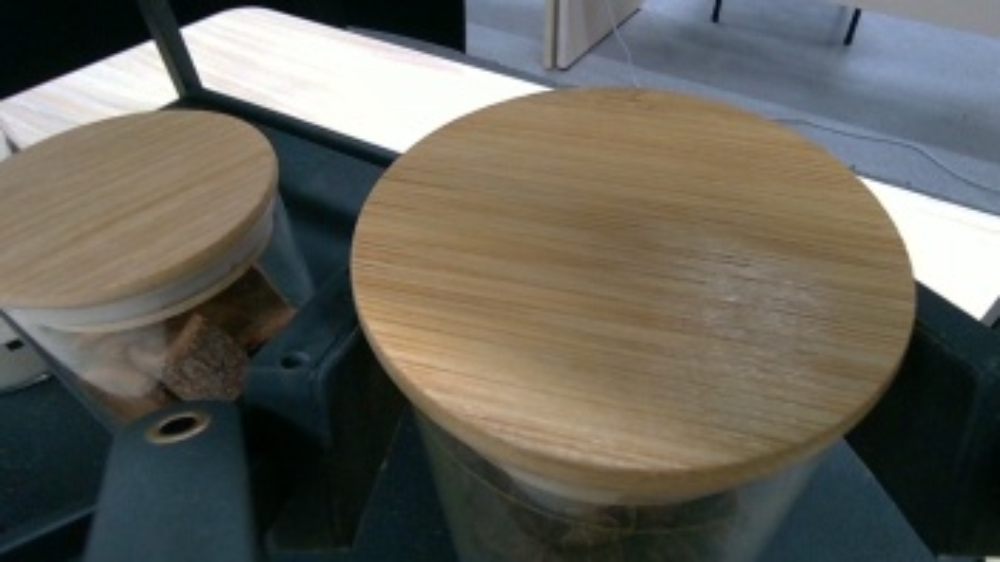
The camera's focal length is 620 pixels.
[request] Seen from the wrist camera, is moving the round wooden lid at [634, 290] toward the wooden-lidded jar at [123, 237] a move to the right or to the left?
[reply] Left.
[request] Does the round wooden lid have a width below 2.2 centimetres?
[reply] No.
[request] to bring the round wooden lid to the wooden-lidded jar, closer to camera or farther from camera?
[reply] Farther.
